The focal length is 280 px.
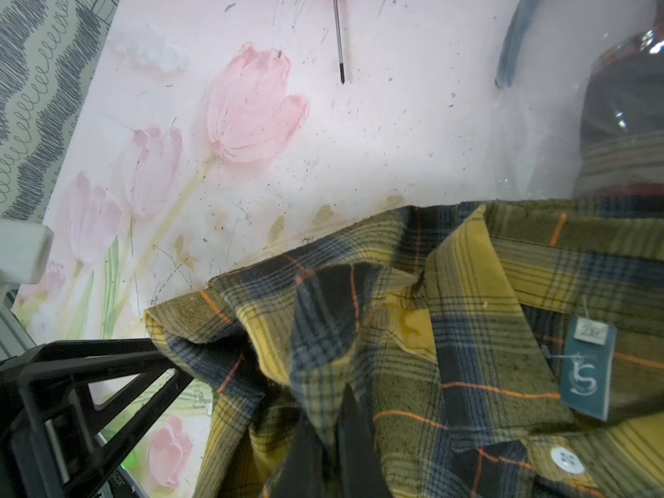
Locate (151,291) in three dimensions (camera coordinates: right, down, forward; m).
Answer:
(-0.193, 0.042, 0.294)

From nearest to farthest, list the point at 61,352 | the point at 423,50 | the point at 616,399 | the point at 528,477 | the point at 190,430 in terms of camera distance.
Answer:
1. the point at 616,399
2. the point at 528,477
3. the point at 61,352
4. the point at 423,50
5. the point at 190,430

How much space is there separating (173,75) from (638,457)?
422 mm

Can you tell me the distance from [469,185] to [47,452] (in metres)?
0.267

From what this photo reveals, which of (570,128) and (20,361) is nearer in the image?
(20,361)

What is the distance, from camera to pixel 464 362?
0.132 metres

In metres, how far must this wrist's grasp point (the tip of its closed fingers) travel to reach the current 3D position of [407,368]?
0.092

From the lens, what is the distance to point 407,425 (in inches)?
6.59

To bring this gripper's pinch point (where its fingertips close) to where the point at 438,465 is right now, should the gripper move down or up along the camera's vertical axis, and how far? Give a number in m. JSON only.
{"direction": "down", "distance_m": 0.062}

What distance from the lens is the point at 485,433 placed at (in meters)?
0.130

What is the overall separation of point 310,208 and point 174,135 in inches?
7.08

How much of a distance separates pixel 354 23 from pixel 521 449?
11.36 inches

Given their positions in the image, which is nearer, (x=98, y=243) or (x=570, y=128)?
(x=570, y=128)

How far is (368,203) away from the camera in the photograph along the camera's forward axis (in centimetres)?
22.2

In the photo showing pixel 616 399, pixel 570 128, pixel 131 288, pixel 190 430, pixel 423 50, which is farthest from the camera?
pixel 131 288

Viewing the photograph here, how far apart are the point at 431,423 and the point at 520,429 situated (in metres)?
0.050

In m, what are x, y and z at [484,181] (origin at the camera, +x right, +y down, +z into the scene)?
(0.105, -0.044, 0.196)

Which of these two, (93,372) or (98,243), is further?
(98,243)

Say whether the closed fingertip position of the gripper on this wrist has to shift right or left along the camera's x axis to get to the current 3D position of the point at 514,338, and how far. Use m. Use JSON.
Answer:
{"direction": "right", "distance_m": 0.081}

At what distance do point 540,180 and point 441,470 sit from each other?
175 mm

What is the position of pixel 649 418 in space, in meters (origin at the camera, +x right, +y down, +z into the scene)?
(0.115, 0.057, 0.105)

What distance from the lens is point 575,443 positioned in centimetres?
11.4

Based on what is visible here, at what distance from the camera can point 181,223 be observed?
284 millimetres

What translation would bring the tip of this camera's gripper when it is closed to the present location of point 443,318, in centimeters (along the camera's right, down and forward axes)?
(5.6, -1.8, 4.1)

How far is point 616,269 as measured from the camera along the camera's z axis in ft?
0.382

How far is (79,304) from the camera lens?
1.088ft

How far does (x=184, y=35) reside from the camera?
0.963 ft
